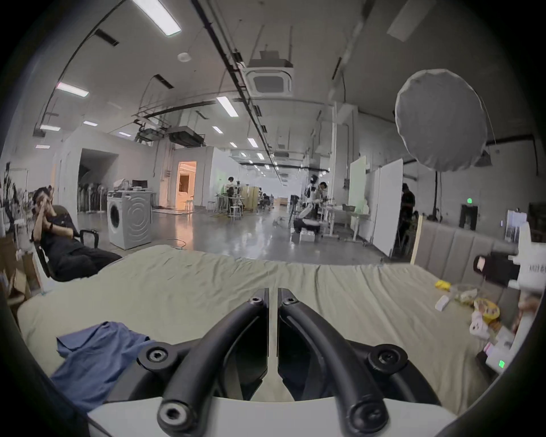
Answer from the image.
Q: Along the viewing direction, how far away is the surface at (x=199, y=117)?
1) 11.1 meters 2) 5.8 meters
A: 2
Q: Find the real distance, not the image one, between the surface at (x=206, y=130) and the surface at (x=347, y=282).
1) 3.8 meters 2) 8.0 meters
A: 2
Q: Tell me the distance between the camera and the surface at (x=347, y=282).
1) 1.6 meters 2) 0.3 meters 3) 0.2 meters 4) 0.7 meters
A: 4
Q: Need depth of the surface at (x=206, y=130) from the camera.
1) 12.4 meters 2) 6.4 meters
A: 2
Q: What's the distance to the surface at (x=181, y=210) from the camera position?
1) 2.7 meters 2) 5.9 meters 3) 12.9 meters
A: 2
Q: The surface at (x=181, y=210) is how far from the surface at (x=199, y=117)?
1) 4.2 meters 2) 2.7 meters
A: 1
